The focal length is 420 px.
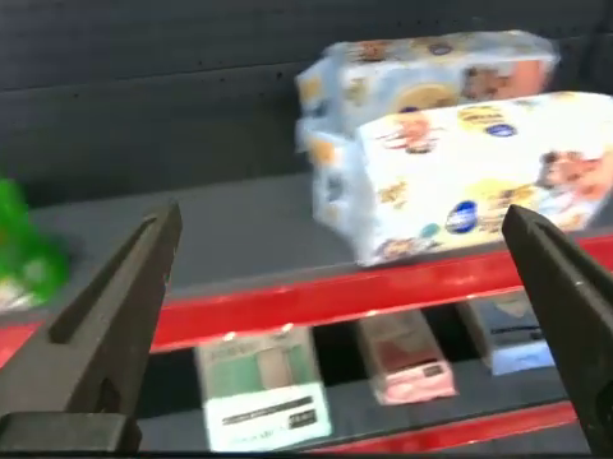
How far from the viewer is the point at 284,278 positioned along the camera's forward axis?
0.333m

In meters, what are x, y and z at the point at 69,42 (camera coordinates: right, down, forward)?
(-0.269, -0.212, 0.475)

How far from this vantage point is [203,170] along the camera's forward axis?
0.449 meters

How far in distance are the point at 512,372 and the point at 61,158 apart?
0.724 meters

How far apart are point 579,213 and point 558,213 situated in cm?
1.8

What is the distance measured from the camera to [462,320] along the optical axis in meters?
0.741

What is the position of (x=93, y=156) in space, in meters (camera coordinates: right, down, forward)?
(-0.245, -0.084, 0.482)

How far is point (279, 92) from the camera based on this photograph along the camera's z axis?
0.538 metres

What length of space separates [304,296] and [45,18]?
16.52 inches

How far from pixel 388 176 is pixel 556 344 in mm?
177

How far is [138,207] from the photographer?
412 millimetres

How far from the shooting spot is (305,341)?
0.636 m

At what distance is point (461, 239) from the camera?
310 mm

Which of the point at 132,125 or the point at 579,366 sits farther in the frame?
the point at 132,125

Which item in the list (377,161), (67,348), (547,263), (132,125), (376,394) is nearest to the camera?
(67,348)

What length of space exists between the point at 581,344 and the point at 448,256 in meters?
0.241

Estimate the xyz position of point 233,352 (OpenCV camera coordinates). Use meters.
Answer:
(-0.110, 0.184, 0.619)

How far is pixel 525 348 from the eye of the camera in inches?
26.30

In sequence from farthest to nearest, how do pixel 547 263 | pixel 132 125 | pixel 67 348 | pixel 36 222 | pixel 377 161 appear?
pixel 132 125 > pixel 36 222 > pixel 377 161 > pixel 547 263 > pixel 67 348

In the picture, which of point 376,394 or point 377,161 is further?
point 376,394

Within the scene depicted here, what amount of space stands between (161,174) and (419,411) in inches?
20.23

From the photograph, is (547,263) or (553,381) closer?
(547,263)

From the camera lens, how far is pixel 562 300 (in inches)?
3.91
